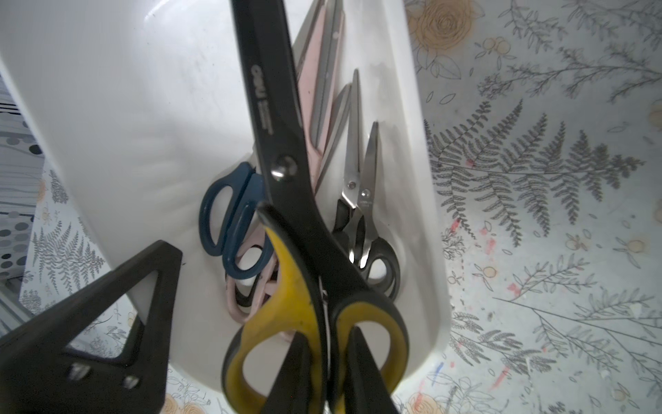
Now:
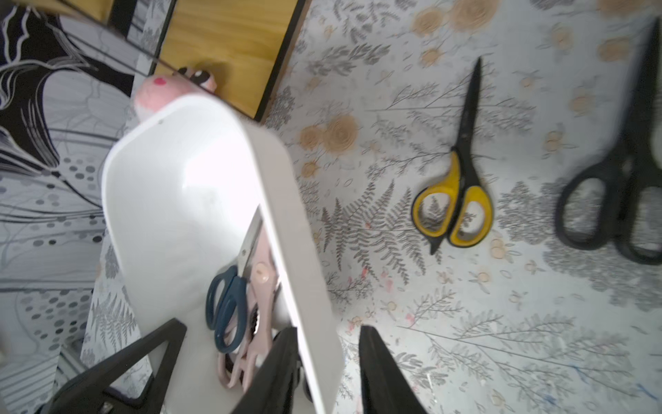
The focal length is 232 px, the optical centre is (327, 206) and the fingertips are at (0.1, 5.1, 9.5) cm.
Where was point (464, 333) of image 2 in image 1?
[592, 313]
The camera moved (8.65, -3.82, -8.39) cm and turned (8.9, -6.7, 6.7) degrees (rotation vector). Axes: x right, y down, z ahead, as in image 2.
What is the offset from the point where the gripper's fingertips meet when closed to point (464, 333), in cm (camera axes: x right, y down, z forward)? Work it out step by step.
Same point in image 1: (592, 313)
Lens distortion: small
Without the rotation = (592, 313) rotated by (-8.9, 6.7, -6.7) degrees = (712, 341)
Shift in x = 712 - 464 = 248 px
Pixels from centre = 712 - 327 = 385 px
Depth = (focal length × move right - pixels from centre × move ahead) / shift = (232 × 8.65 - 385 × (-8.39)) / 248 = (2006.8 - (-3230.15)) / 248 = 5236.95 / 248 = 21.1 cm
Right of the camera ≈ 12.5 cm
Down from the camera ≈ 10.7 cm
Offset = (right, down, depth) - fingertips = (12.5, 10.7, 21.1) - (0.1, 5.1, 9.5) = (12.4, 5.6, 11.6) cm
Between the fingers? no
